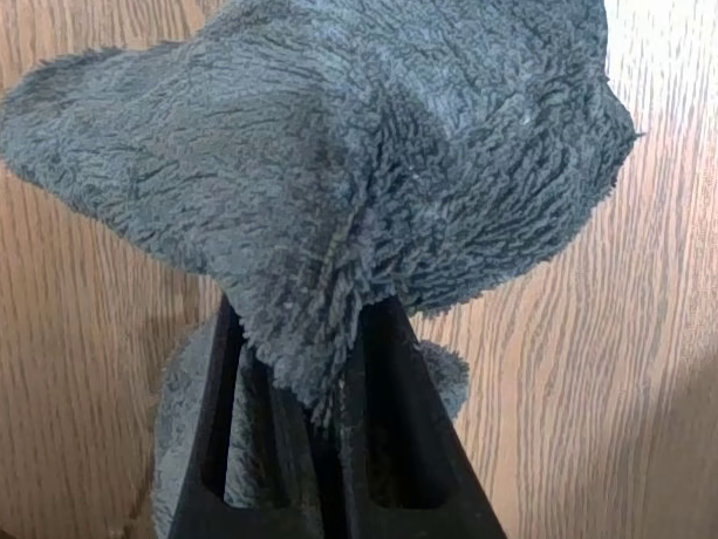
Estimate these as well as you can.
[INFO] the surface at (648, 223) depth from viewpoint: 526 millimeters
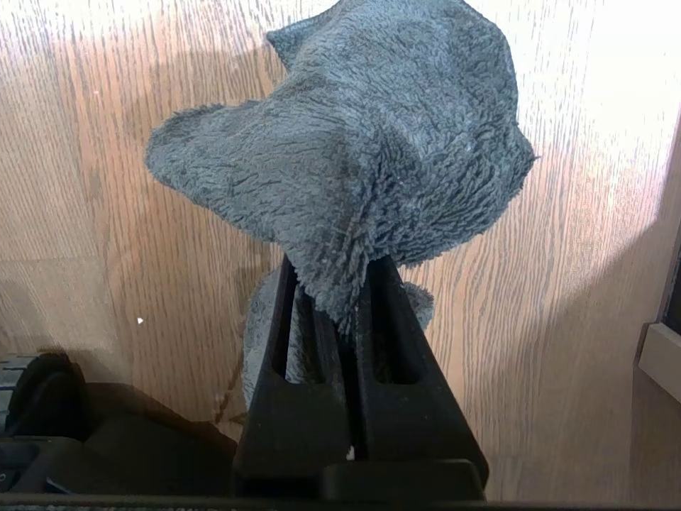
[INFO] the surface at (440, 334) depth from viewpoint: 562 millimeters
